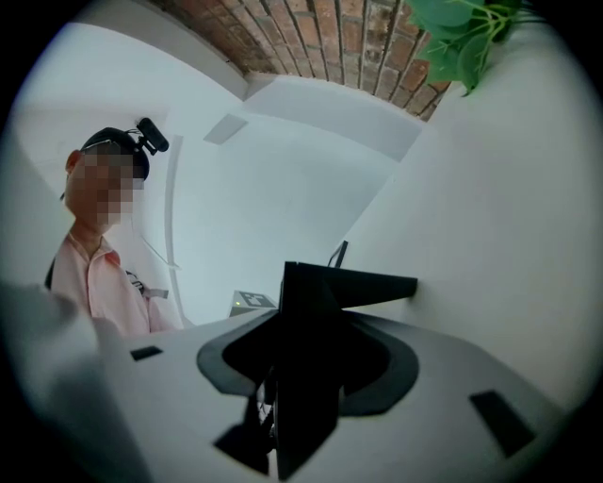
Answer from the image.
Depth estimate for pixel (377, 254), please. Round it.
9 in
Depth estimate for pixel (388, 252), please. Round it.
8 in
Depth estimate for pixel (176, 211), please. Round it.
38 in
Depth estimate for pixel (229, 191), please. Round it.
32 in
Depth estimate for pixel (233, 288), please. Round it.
41 in
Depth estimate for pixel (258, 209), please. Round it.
31 in
